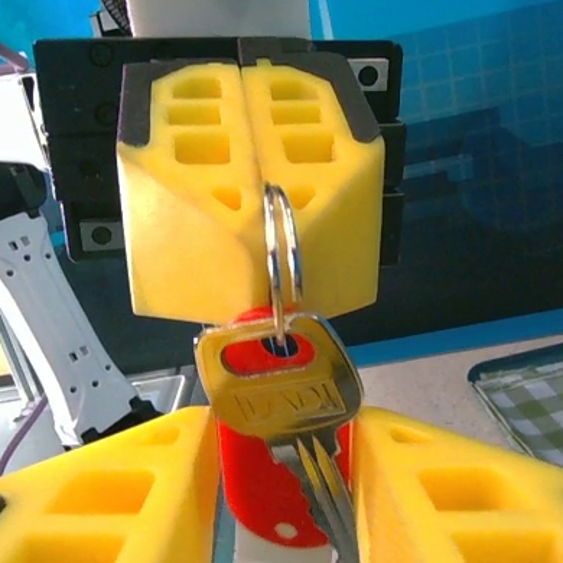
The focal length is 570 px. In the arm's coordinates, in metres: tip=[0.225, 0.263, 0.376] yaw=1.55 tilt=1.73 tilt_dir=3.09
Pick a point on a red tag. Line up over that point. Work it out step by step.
Red tag: at (270, 487)
Going straight down, the gripper lands at: (283, 435)
Gap right in the picture ≈ -0.004 m
Gap up in the picture ≈ -0.003 m
Picture right, in the arm's axes = (cos(yaw), sin(yaw)) = (cos(1.55), sin(1.55)) = (0.021, 1.000)
Picture up, in the arm's axes = (-sin(yaw), cos(yaw)) = (-1.000, 0.021)
Move = gap right * picture right + gap up * picture up = -0.004 * (0.021, 1.000) + (-0.003) * (-1.000, 0.021) = (0.003, -0.004) m
Target = tip + move = (0.225, 0.263) + (0.003, -0.004) = (0.228, 0.259) m
Distance to move = sqrt(0.003^2 + (-0.004)^2) = 0.005 m
Already lined up (within 0.02 m)? 0.005 < 0.02, so yes
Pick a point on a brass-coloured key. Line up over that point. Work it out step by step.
Brass-coloured key: at (276, 378)
Going straight down, the gripper lands at: (283, 435)
Gap right in the picture ≈ 0.001 m
Gap up in the picture ≈ -0.004 m
Picture right, in the arm's axes = (cos(yaw), sin(yaw)) = (cos(1.55), sin(1.55)) = (0.021, 1.000)
Picture up, in the arm's axes = (-sin(yaw), cos(yaw)) = (-1.000, 0.021)
Move = gap right * picture right + gap up * picture up = 0.001 * (0.021, 1.000) + (-0.004) * (-1.000, 0.021) = (0.004, 0.001) m
Target = tip + move = (0.225, 0.263) + (0.004, 0.001) = (0.229, 0.264) m
Distance to move = sqrt(0.004^2 + 0.001^2) = 0.004 m
Already lined up (within 0.02 m)? 0.004 < 0.02, so yes
